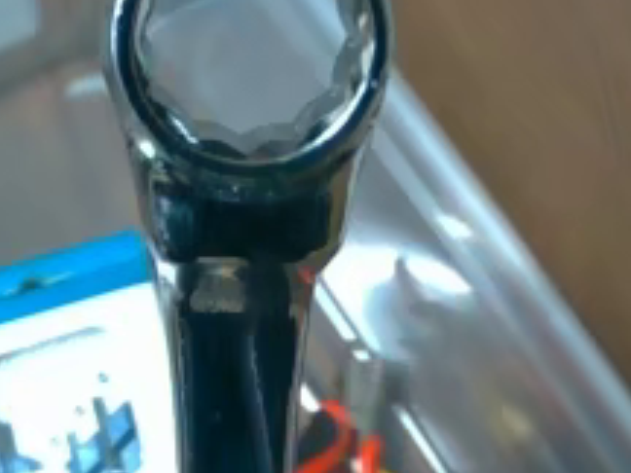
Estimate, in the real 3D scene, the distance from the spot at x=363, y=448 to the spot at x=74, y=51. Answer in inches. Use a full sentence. The estimated distance from the spot at x=74, y=51 to the spot at x=363, y=448 is 6.7 inches.
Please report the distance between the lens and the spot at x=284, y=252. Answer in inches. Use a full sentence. From where the picture was taken, the spot at x=284, y=252 is about 3.2 inches away.
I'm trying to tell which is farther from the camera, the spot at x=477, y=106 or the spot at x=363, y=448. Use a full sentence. Out of the spot at x=477, y=106 and the spot at x=363, y=448, the one further from the camera is the spot at x=477, y=106.
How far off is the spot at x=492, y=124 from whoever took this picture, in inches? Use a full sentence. The camera depth at the spot at x=492, y=124 is 14.5 inches.
